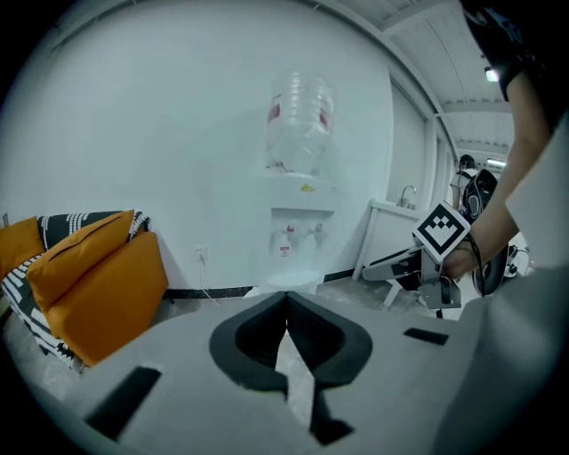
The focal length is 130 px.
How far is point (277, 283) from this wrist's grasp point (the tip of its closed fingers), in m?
0.42

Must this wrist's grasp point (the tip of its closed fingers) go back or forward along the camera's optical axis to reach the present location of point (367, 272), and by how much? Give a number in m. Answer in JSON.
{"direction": "forward", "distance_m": 0.113}

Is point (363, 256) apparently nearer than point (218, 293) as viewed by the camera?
No

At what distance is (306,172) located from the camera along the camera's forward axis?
1.667 feet

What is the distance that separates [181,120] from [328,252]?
3.243 feet

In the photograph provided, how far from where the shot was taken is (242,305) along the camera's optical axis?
0.08m

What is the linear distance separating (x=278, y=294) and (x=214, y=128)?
2.680ft

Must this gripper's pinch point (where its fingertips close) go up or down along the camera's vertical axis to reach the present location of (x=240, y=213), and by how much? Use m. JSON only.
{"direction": "up", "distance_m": 0.128}

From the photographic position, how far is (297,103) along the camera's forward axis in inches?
15.39

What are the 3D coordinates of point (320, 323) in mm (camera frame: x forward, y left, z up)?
(67, -21, -56)

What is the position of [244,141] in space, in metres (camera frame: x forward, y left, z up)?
(0.633, 0.217, 0.456)

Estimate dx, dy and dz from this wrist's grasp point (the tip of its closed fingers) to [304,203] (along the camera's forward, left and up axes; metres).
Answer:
(0.330, -0.058, 0.132)

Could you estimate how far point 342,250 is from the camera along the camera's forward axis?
44.10 inches

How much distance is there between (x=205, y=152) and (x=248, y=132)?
0.25 m

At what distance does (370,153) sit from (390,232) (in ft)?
2.20

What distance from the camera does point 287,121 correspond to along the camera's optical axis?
40.8 centimetres

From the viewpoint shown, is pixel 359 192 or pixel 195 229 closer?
pixel 195 229

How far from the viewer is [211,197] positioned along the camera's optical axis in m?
0.67

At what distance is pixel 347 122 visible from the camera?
77.5cm

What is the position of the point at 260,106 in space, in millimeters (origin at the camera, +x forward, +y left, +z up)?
(594, 132, 674)

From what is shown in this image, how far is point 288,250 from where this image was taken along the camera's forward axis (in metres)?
0.52

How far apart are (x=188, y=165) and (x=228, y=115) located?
1.124ft

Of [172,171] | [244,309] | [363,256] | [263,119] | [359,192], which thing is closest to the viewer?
[244,309]

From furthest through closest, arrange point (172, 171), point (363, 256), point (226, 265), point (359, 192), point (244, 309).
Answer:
point (363, 256)
point (359, 192)
point (226, 265)
point (172, 171)
point (244, 309)

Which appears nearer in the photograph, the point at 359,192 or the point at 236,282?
the point at 236,282

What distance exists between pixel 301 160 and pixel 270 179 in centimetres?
17.4

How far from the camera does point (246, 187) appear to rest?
71.3 cm
